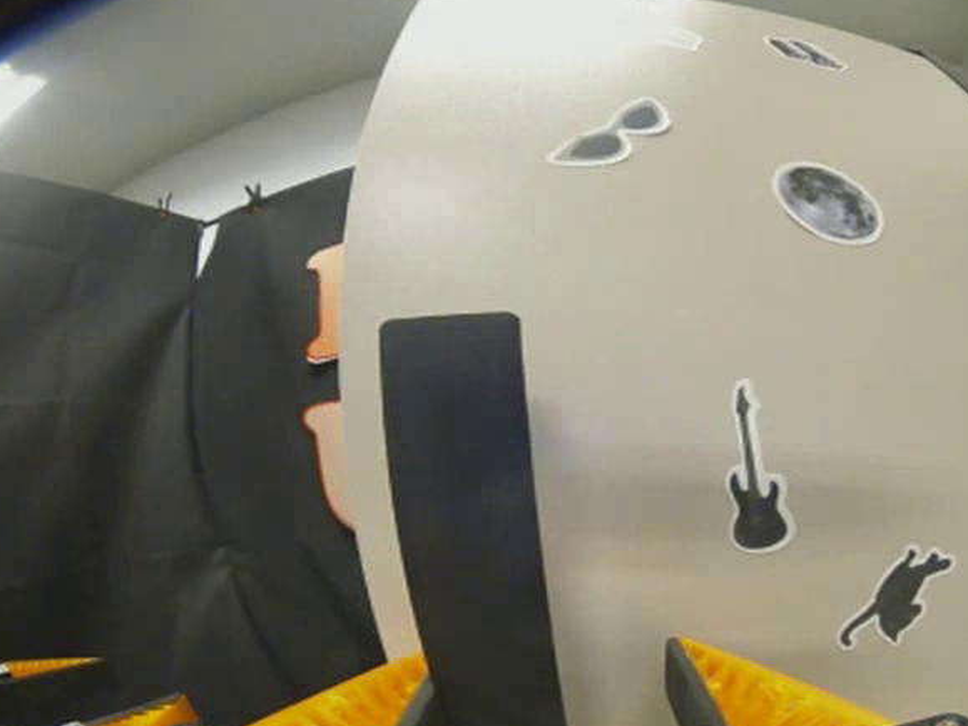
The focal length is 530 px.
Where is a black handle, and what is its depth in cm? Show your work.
Location: (470, 531)
Endpoints: (400, 543), (538, 528)
Apparent span = sqrt((538 - 400)^2 + (543 - 528)^2) = 139 px
Real span ≈ 3.2 cm
Distance = focal length * real span / apparent span = 530 * 3.2 / 139 = 12.2 cm
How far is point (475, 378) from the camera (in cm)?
11.5
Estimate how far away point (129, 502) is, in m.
0.831
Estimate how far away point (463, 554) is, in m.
0.117
